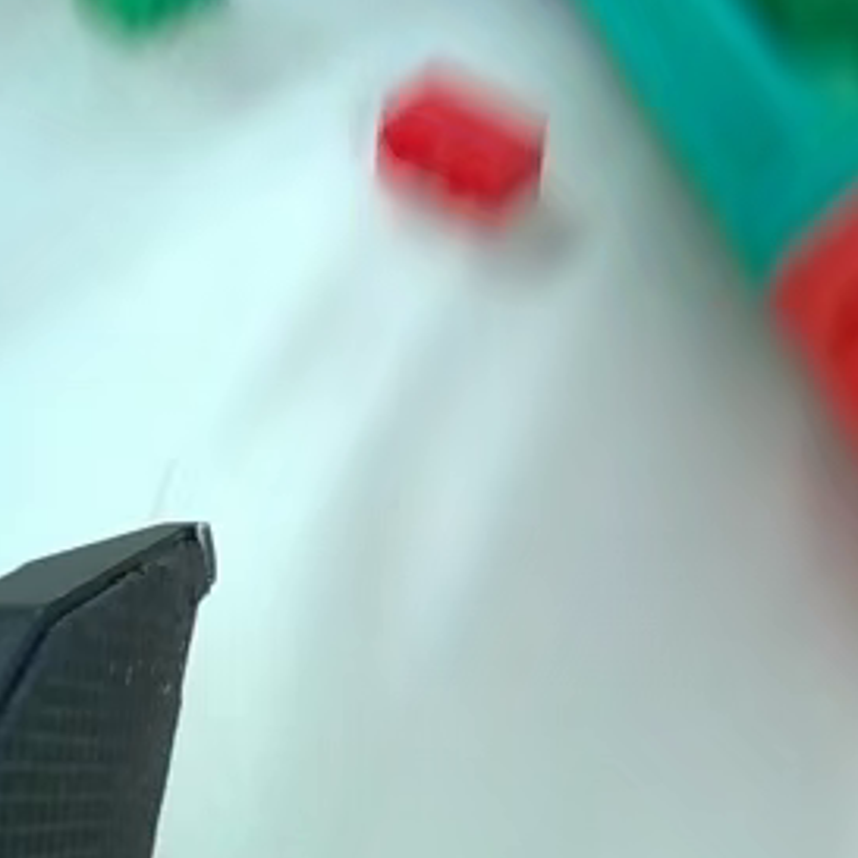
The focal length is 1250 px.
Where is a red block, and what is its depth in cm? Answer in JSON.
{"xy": [463, 146], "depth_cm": 26.7}
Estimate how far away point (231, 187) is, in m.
0.276
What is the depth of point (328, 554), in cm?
22.2
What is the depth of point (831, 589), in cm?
22.4
